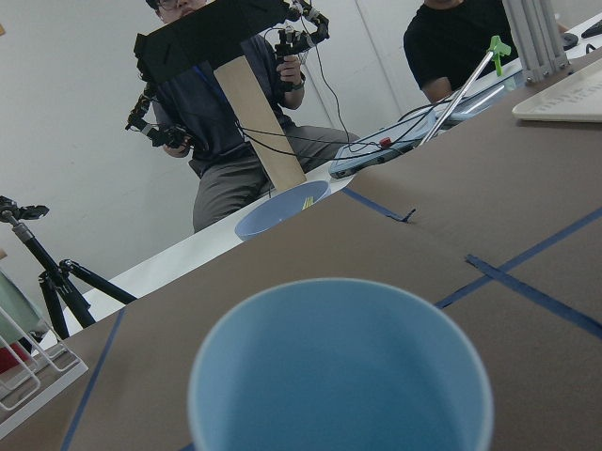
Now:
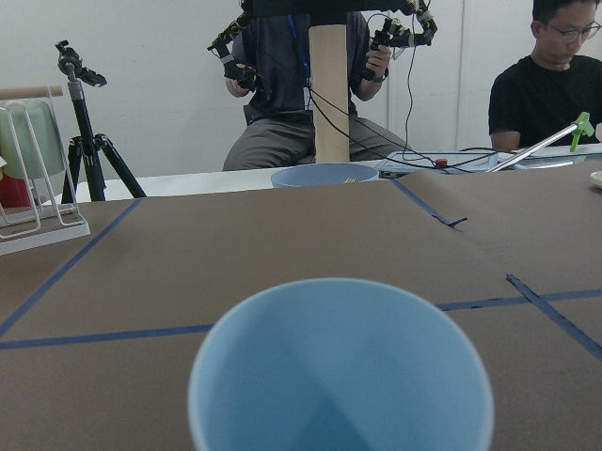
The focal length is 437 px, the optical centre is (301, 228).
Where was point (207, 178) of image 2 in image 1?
[182, 248]
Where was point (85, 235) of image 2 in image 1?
[83, 373]
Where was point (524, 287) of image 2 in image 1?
[483, 264]
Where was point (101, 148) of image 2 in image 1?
[70, 273]
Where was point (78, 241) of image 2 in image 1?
[79, 381]
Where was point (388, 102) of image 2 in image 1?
[320, 96]
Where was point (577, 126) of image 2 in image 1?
[493, 52]
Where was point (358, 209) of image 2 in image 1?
[320, 237]
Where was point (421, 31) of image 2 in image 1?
[315, 29]
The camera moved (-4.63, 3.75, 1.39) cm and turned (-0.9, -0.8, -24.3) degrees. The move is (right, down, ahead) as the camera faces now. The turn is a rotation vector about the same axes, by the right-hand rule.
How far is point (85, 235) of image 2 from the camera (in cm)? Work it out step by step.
Match in image 1: (83, 373)
Lens distortion: small
With the camera's turn undone = (83, 373) rotated by (0.9, 0.8, 24.3) degrees = (53, 265)
Shift in x = 53 - 85 = -32 px
Pixels from centre = 53 - 301 = -248 px
Depth = (focal length × move right - pixels from centre × move ahead) / shift = (437 × (-4.63) - (-248) × 1.39) / (-32) = (-2023.31 - (-344.72)) / (-32) = -1678.59 / (-32) = 52.5 cm
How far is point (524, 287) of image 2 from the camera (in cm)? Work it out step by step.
Match in image 1: (483, 264)
Lens distortion: small
With the camera's turn undone = (483, 264) rotated by (0.9, 0.8, 24.3) degrees = (460, 331)
Shift in x = 460 - 524 = -64 px
Pixels from centre = 460 - 301 = 159 px
Depth = (focal length × move right - pixels from centre × move ahead) / shift = (437 × (-4.63) - 159 × 1.39) / (-64) = (-2023.31 - 221.01) / (-64) = -2244.32 / (-64) = 35.1 cm
